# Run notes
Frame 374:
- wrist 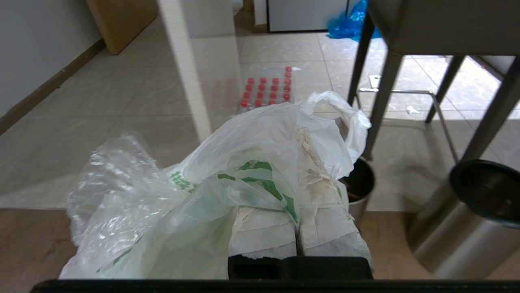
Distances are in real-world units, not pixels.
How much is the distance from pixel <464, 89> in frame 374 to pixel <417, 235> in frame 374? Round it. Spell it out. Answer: One hundred nineteen centimetres
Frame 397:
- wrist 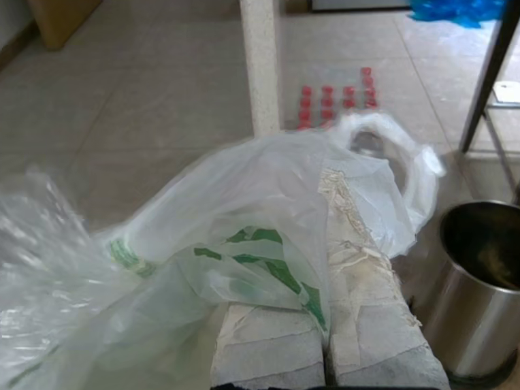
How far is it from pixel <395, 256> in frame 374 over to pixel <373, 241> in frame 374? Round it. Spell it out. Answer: Eight centimetres
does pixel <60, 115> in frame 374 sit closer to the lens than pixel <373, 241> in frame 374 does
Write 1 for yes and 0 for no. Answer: 0
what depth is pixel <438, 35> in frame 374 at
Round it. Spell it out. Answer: Sixty-five centimetres
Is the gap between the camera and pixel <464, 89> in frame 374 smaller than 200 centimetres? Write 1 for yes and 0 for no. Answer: 1
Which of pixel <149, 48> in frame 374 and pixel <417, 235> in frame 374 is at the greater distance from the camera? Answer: Pixel <149, 48> in frame 374
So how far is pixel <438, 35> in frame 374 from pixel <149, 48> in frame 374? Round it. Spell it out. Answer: Two hundred fourteen centimetres
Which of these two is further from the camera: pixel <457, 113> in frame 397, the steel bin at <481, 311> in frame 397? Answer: Pixel <457, 113> in frame 397
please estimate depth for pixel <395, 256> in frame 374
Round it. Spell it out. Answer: Eighty-four centimetres
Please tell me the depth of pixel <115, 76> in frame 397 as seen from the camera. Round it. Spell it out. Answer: One hundred ninety centimetres
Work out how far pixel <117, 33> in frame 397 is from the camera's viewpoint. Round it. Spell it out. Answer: Two hundred twenty-seven centimetres
